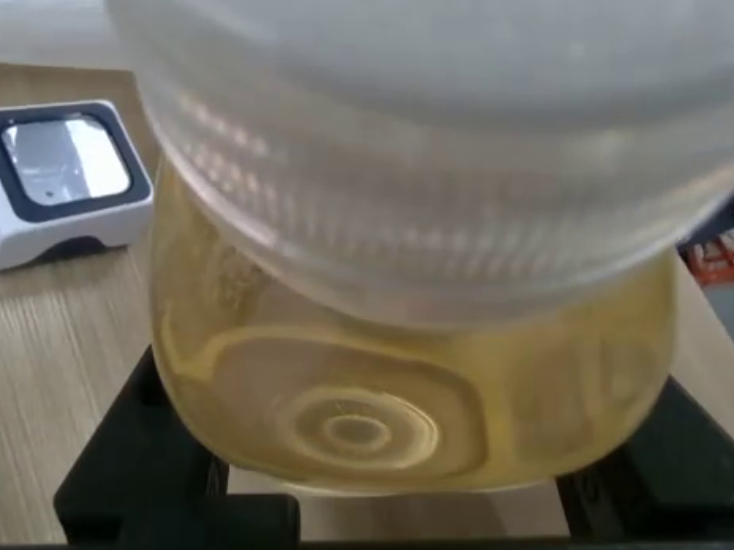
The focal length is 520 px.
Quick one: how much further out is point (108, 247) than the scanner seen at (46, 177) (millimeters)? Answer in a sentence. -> Point (108, 247) sits 64mm further back.
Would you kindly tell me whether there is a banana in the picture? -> No, there is no banana in the picture.
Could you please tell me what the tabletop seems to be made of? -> Light wood or wood-look laminate
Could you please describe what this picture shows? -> A clear container of yellowish liquid with a ridged, whitish lid is seen close up between black gripper fingers, with a white and black device on the surface to the left.
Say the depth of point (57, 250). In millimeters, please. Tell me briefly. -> Depth: 347mm.
